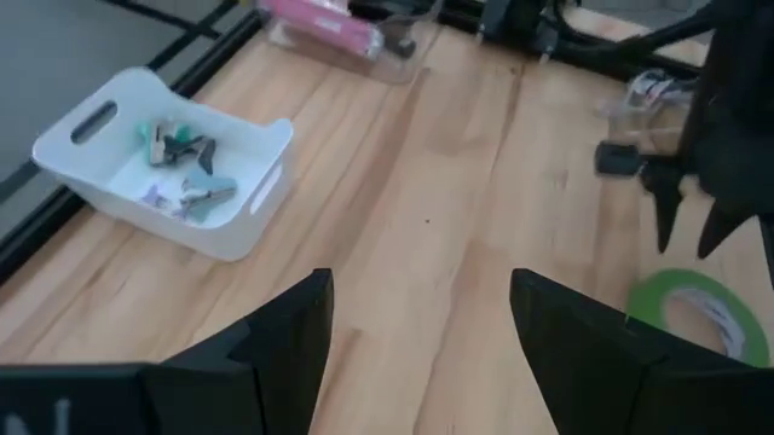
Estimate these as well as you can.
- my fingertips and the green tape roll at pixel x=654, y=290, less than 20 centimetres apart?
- No
